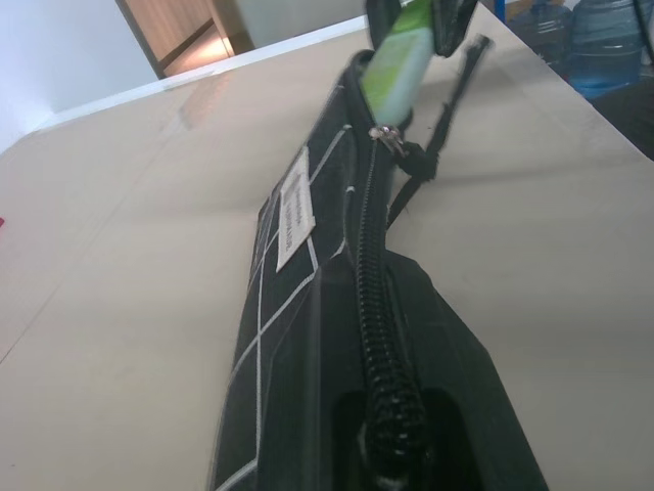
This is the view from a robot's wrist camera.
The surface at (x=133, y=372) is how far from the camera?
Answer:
about 20.8 cm
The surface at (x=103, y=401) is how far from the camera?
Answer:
about 19.9 cm
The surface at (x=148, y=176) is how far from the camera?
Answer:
about 39.9 cm
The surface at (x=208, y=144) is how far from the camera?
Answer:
about 41.4 cm
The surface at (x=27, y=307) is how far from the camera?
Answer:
about 28.6 cm
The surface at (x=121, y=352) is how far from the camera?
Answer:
about 22.2 cm
